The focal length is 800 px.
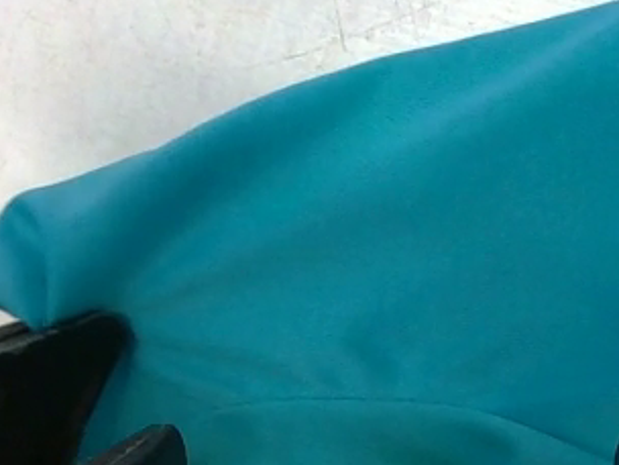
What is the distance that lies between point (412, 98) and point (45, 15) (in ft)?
0.480

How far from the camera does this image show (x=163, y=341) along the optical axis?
0.785ft

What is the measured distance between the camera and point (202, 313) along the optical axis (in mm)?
233

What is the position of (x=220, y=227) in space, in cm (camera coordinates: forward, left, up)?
(22.9, 2.4, 0.1)

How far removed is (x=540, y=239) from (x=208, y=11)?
0.129m

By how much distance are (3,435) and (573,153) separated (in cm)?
15.7

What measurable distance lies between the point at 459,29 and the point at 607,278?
0.262ft

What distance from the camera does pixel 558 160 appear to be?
0.194 meters

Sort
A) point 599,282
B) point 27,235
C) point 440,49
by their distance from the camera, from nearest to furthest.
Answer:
point 599,282, point 440,49, point 27,235

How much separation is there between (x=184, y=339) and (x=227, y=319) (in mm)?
16

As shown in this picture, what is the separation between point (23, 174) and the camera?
0.301 metres

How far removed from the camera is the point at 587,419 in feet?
0.621

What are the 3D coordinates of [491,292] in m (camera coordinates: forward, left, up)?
(0.201, -0.046, -0.015)

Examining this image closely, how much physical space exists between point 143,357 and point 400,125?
4.02 inches

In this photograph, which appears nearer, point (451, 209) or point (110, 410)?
point (451, 209)

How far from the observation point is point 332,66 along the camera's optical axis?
240mm

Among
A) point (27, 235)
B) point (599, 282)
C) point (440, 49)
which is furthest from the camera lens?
point (27, 235)

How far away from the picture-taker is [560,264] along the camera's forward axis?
0.633ft

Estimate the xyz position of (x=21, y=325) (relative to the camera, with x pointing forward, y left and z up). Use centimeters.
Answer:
(22.4, 7.7, -2.6)

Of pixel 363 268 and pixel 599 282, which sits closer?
pixel 599 282

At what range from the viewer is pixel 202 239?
231mm

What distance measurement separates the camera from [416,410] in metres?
0.209

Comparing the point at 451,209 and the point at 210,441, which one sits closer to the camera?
the point at 451,209
